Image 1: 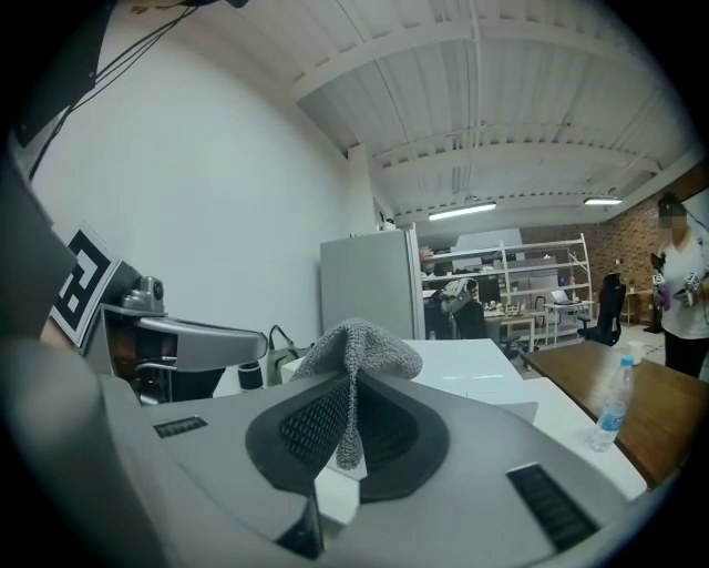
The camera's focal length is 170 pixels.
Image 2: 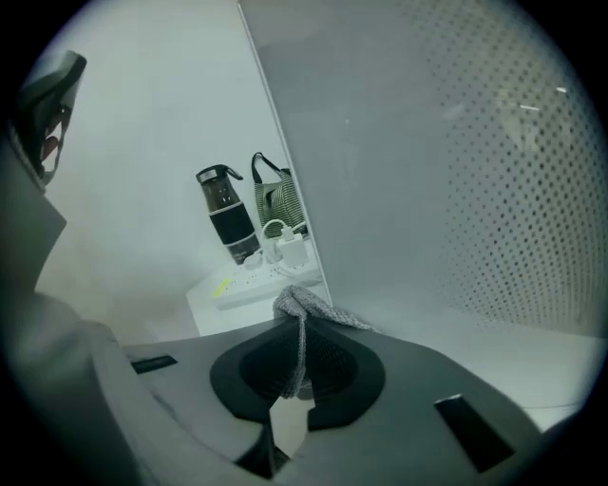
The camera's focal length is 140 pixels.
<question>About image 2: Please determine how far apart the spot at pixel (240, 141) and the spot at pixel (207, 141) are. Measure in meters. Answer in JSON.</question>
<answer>{"value_m": 0.13}</answer>
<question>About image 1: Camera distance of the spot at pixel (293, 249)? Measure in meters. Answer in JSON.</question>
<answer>{"value_m": 1.03}</answer>
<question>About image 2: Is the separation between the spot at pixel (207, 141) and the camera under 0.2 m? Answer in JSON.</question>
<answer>{"value": false}</answer>
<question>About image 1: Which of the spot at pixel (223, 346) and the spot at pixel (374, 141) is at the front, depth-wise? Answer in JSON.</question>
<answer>{"value": "spot at pixel (223, 346)"}</answer>
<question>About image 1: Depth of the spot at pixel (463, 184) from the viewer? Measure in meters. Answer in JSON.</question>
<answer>{"value_m": 2.56}</answer>
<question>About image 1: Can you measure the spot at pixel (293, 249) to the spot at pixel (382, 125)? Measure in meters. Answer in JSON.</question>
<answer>{"value_m": 1.84}</answer>
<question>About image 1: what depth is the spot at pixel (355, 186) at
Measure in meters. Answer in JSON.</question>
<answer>{"value_m": 1.80}</answer>
